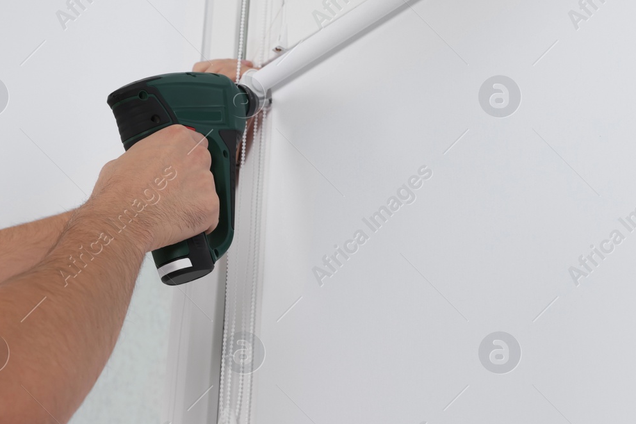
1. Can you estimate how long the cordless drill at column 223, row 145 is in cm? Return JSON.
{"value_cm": 15.5}
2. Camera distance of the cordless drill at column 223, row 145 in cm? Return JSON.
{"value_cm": 75.2}
